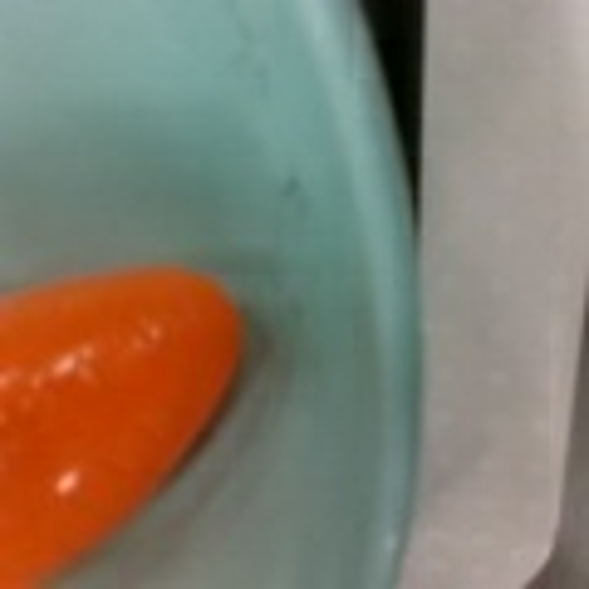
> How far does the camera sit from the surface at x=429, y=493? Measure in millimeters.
~102 millimeters
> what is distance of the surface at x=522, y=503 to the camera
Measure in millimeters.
~101 millimeters
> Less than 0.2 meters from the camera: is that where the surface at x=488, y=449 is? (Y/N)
Y
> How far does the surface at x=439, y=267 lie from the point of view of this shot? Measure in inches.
~3.6 inches
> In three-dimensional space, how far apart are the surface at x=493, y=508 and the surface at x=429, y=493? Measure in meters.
~0.009 meters
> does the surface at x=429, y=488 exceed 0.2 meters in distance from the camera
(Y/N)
N
